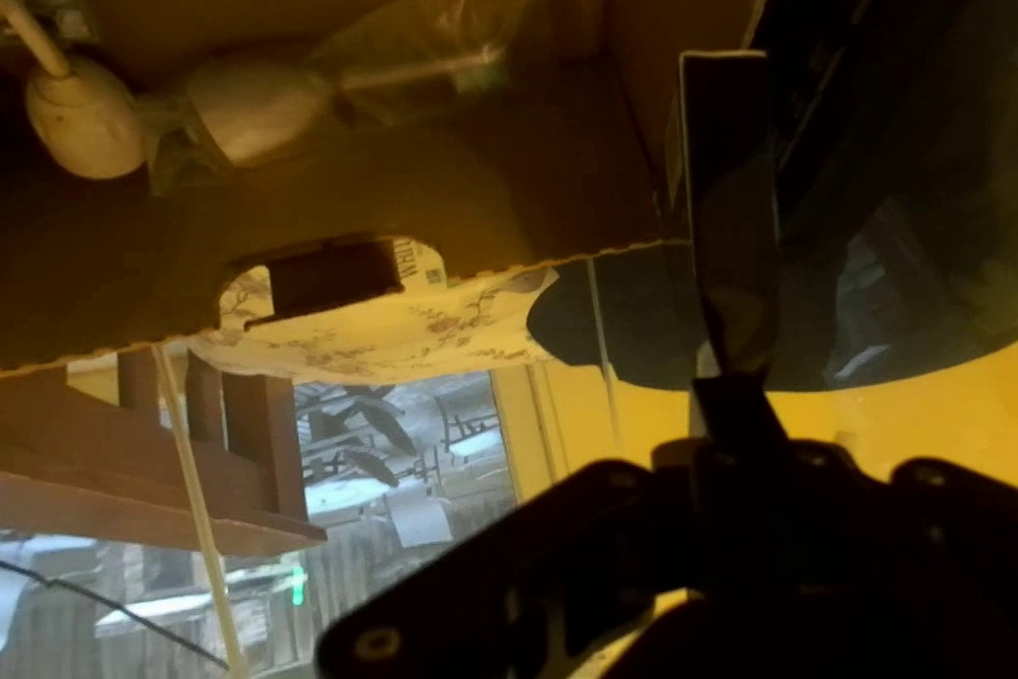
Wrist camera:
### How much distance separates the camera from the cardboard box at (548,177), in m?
~0.309 m.

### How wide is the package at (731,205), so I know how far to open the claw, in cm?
~2.0 cm.

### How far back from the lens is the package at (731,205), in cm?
~16.5 cm.

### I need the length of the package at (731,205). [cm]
~7.3 cm.

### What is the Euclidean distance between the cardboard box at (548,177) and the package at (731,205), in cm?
~15.8 cm.

